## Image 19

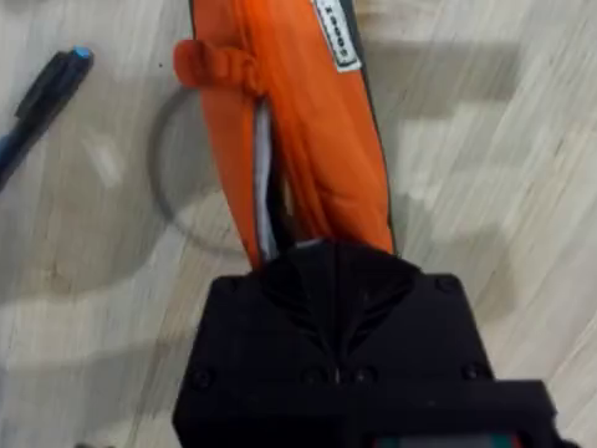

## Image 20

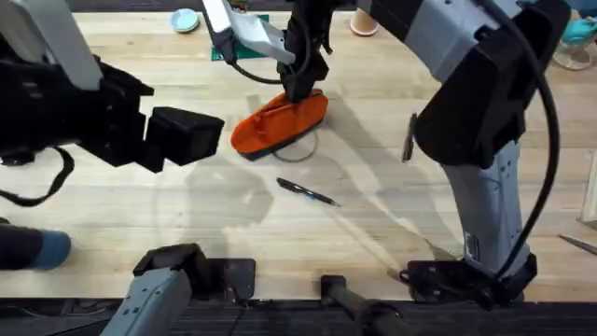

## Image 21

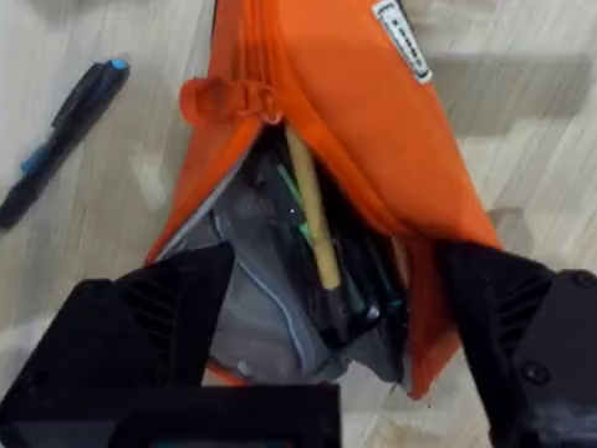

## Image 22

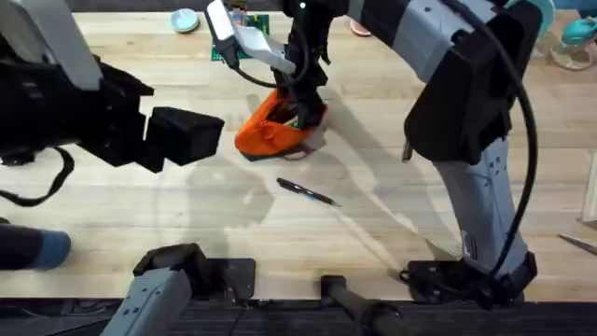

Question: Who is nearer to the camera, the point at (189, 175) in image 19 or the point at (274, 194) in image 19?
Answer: Comparing the point at (189, 175) in image 19 and the point at (274, 194) in image 19, the smaller distance from the camera belongs to the point at (274, 194) in image 19.

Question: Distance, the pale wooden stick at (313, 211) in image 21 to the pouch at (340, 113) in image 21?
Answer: Going straight from the pale wooden stick at (313, 211) in image 21 to the pouch at (340, 113) in image 21 covers 0.061 meters.

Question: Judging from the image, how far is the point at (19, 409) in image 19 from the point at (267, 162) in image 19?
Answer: The vector from the point at (19, 409) in image 19 to the point at (267, 162) in image 19 has a length of 0.300 meters.

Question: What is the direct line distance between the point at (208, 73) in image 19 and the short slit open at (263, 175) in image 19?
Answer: The Euclidean distance from the point at (208, 73) in image 19 to the short slit open at (263, 175) in image 19 measures 0.046 meters.

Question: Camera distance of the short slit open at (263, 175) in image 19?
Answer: The depth of the short slit open at (263, 175) in image 19 is 0.187 meters.

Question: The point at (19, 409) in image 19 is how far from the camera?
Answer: The range from the camera to the point at (19, 409) in image 19 is 0.351 meters.

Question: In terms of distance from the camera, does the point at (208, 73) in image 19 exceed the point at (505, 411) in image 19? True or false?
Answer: true

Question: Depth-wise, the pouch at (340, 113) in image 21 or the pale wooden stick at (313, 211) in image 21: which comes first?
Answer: When the pouch at (340, 113) in image 21 and the pale wooden stick at (313, 211) in image 21 are compared by distance to the camera, the closer is the pouch.

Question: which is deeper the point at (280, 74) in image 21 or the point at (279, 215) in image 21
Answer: Of the point at (280, 74) in image 21 and the point at (279, 215) in image 21, the one with the larger depth is the point at (279, 215) in image 21.

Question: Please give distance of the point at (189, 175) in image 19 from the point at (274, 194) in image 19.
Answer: Taking depth into account, the point at (189, 175) in image 19 and the point at (274, 194) in image 19 are 0.107 meters apart.

